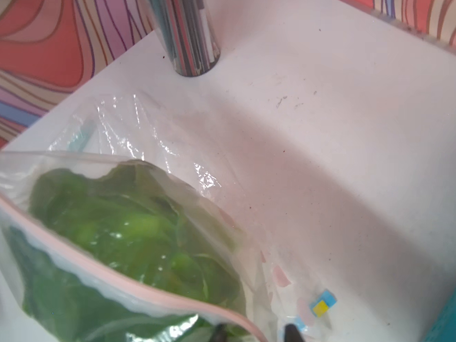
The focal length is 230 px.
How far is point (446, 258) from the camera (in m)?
0.239
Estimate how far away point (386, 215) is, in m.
0.264
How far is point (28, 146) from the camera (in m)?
0.386
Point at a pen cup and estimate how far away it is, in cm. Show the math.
Pixel: (185, 34)
Endpoints: (161, 40), (211, 23)
Size in the image = √((211 − 161)² + (40 − 23)²) = 53 px
Actual size ≈ 7.8 cm
Depth = focal length × actual size ÷ size in the image = 230 × 7.8 ÷ 53 = 33.8 cm
